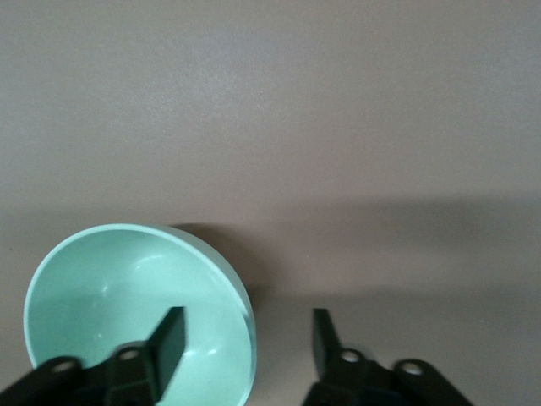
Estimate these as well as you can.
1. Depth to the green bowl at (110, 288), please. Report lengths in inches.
8.4in
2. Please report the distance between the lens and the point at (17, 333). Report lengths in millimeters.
256mm
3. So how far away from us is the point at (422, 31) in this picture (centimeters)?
18.2cm
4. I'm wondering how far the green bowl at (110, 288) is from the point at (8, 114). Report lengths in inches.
5.6in
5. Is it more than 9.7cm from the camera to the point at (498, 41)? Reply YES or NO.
YES
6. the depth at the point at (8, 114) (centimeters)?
22.6cm
